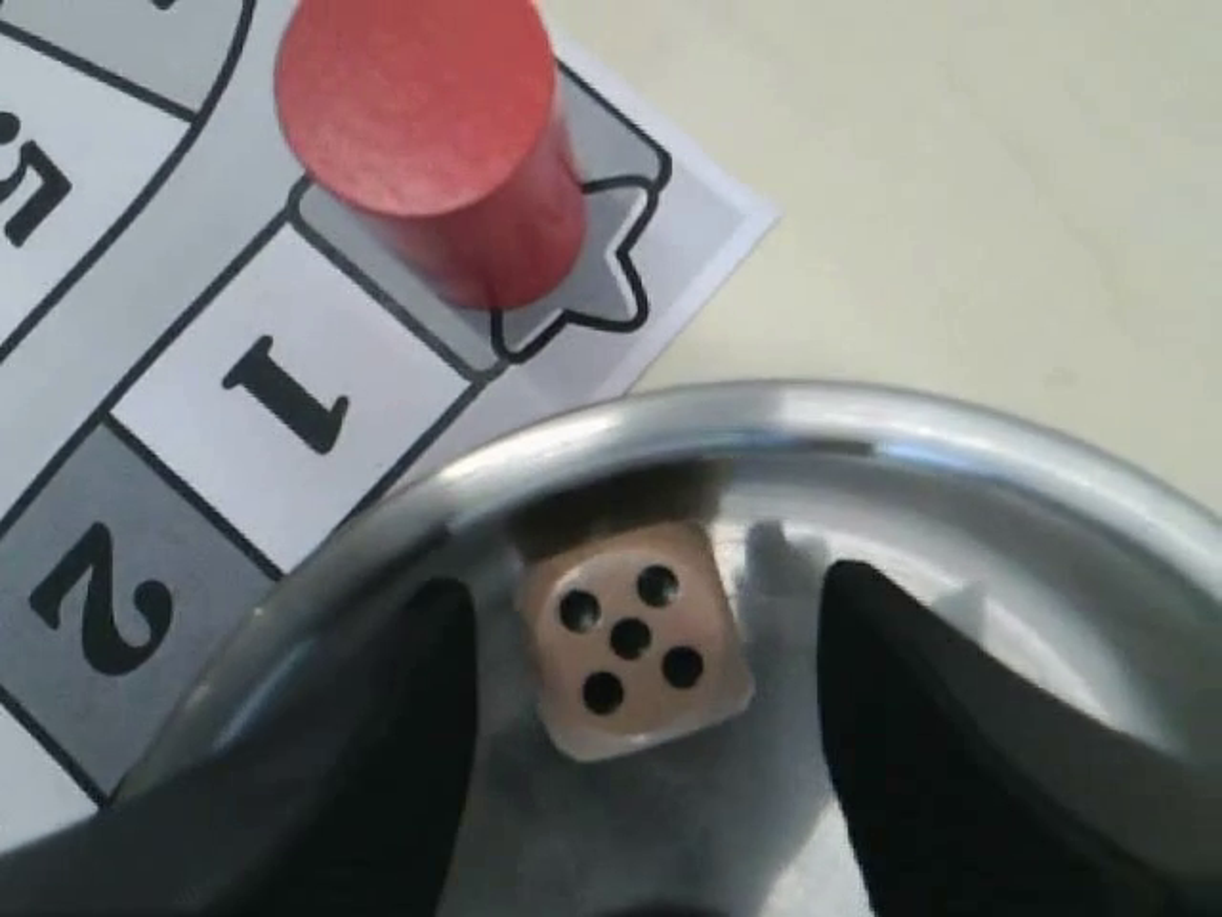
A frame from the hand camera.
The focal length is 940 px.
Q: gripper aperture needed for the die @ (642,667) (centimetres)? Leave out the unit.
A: 2.8
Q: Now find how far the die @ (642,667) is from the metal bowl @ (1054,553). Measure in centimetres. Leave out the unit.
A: 6.2
